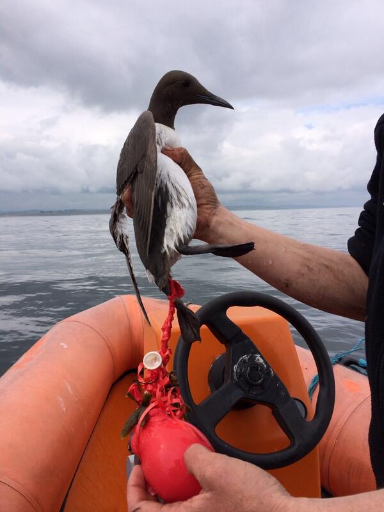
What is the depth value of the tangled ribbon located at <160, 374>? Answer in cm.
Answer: roughly 89.9 centimeters
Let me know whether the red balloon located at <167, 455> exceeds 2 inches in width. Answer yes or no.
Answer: yes
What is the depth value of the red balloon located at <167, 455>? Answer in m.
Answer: roughly 0.803 meters
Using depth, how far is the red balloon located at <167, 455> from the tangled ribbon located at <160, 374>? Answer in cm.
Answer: roughly 13.8 centimeters
